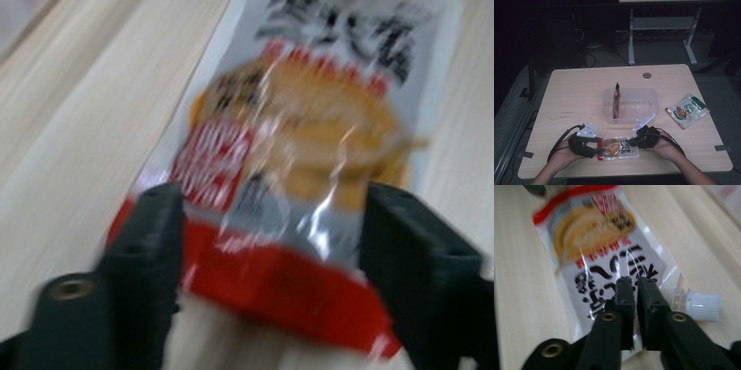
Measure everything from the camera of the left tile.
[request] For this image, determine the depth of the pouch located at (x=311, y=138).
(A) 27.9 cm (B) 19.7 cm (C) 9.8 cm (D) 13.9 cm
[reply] D
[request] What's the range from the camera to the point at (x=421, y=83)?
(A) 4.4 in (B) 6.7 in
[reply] B
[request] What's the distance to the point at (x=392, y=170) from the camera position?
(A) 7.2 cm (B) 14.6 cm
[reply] B
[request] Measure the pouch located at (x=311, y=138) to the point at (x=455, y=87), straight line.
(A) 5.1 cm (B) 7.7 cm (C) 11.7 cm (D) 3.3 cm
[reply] B
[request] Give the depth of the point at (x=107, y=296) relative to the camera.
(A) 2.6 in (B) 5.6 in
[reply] A
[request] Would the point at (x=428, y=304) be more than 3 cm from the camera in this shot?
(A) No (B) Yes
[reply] B
